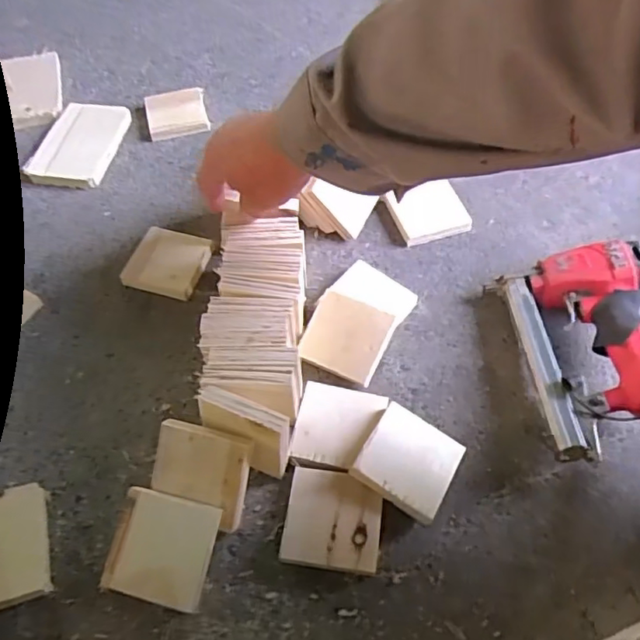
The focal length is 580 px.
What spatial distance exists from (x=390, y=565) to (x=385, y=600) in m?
0.03

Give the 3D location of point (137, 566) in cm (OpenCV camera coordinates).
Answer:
(-13.7, 18.5, 43.4)

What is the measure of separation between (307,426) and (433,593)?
0.16 meters

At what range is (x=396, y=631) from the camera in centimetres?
42.2

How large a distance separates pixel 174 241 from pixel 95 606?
345 millimetres

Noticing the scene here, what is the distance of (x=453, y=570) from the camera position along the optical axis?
44.3 centimetres

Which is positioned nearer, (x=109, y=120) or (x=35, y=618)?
(x=35, y=618)

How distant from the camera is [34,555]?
0.46 meters

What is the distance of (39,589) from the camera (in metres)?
0.44

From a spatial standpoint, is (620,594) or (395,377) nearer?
(620,594)

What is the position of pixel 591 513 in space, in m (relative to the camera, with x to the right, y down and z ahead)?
(0.218, 0.156, 0.464)

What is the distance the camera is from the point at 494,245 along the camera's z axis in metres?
0.62

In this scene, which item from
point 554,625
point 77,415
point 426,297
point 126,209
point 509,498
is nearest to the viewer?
point 554,625

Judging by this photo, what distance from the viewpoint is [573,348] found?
54.6 centimetres

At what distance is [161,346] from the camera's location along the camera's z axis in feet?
1.84

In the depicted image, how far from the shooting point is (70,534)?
46.9 cm

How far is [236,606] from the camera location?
0.43 meters

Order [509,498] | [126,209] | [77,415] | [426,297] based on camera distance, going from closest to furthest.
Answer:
1. [509,498]
2. [77,415]
3. [426,297]
4. [126,209]

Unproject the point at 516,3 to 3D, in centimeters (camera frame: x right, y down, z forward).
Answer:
(8.7, -14.1, 25.7)

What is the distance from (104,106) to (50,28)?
9.02 inches

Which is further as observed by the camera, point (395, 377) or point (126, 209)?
point (126, 209)

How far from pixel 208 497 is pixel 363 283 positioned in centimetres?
25.6

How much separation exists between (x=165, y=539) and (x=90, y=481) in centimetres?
9.9
